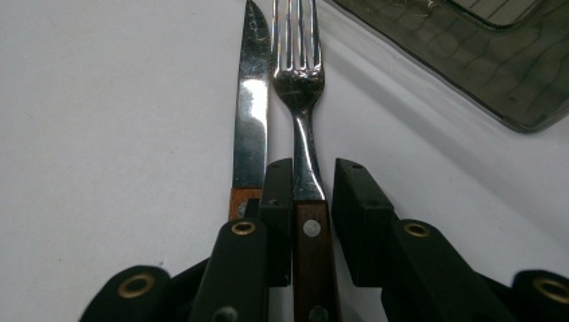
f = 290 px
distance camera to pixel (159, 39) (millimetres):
146
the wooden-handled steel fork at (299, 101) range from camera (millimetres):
128
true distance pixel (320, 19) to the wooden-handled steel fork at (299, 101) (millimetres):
53
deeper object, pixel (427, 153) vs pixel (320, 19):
pixel (320, 19)
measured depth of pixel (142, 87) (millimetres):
134
